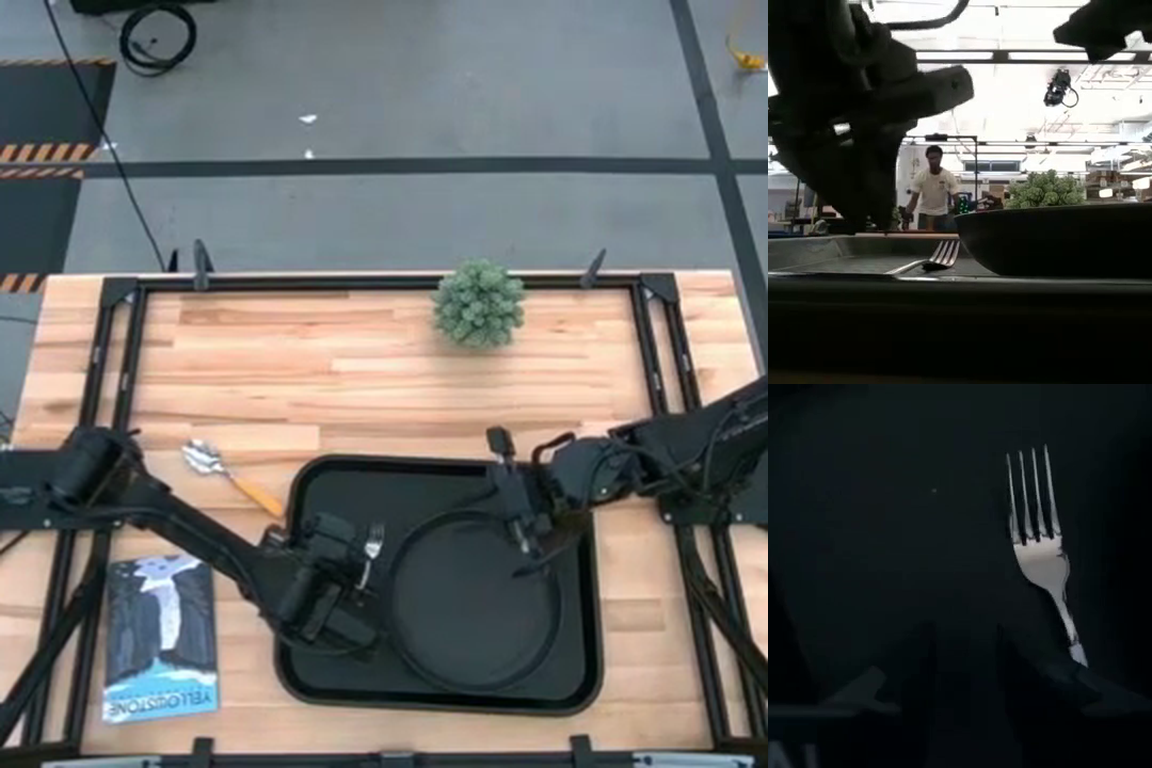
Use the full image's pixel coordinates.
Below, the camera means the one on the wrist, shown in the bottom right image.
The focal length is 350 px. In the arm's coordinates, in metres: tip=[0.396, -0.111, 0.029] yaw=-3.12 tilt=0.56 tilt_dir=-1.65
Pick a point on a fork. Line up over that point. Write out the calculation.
Fork: pixel (1035, 523)
Where the gripper would land: (965, 640)
Offset right in the image ≈ 0.026 m
Offset up in the image ≈ 0.042 m
Image right, in the arm's axes = (cos(yaw), sin(yaw)) = (cos(-3.12), sin(-3.12)) = (-1.000, -0.022)
Image up, in the arm's axes = (-sin(yaw), cos(yaw)) = (0.022, -1.000)
Move = offset right · image right + offset up · image up = 0.026 · (-1.000, -0.022) + 0.042 · (0.022, -1.000) = (-0.025, -0.043) m
New position = tip + move = (0.396, -0.111) + (-0.025, -0.043) = (0.371, -0.154) m
Length of the move = √((-0.025)² + (-0.043)²) = 0.050 m
Lined up before moving (within 0.02 m)? 0.050 ≥ 0.02, so no
